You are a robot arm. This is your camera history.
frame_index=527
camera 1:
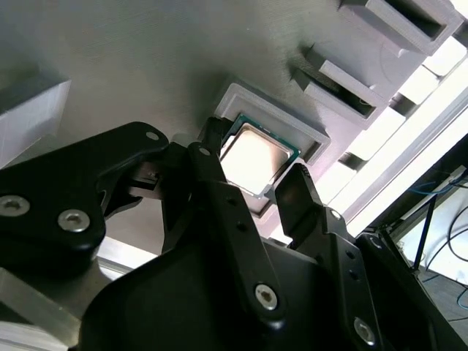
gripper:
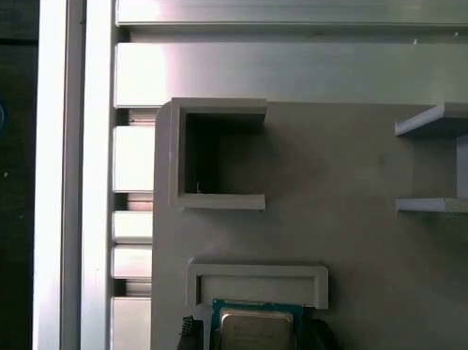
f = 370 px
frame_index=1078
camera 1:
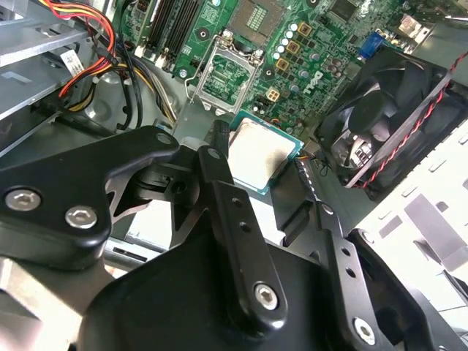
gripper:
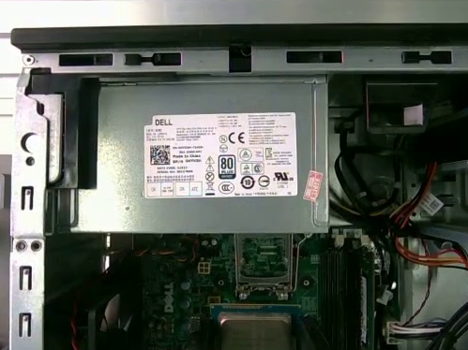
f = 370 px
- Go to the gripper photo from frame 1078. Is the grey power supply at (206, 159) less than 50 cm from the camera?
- Yes.
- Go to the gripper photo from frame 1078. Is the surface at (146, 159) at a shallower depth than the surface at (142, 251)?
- Yes.
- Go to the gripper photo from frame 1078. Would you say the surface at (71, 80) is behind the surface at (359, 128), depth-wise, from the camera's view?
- No.
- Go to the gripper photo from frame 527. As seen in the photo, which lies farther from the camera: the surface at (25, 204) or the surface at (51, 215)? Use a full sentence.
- As for the surface at (25, 204) and the surface at (51, 215), the farther away is the surface at (25, 204).
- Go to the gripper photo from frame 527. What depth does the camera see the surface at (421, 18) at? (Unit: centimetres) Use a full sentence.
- Seen from the camera, the surface at (421, 18) lies at a depth of 17.5 cm.
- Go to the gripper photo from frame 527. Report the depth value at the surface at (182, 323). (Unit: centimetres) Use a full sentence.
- The distance from the camera to the surface at (182, 323) is 16.0 cm.
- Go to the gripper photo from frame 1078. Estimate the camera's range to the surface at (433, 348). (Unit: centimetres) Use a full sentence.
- The distance from the camera to the surface at (433, 348) is 26.6 cm.
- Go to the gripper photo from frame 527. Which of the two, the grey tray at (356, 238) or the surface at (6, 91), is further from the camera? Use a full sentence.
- Between the grey tray at (356, 238) and the surface at (6, 91), the more distant from the lens is the surface at (6, 91).
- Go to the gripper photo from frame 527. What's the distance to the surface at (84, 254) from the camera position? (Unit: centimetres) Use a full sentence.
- From where the picture was taken, the surface at (84, 254) is about 17.2 cm away.
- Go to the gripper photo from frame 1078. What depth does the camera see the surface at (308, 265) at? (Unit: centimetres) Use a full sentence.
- The camera sees the surface at (308, 265) at a depth of 32.6 cm.
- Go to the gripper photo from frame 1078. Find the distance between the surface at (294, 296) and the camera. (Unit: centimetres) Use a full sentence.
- The depth of the surface at (294, 296) is 32.4 cm.
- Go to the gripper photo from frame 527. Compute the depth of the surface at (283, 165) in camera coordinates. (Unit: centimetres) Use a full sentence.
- The surface at (283, 165) has a depth from the camera of 16.6 cm.
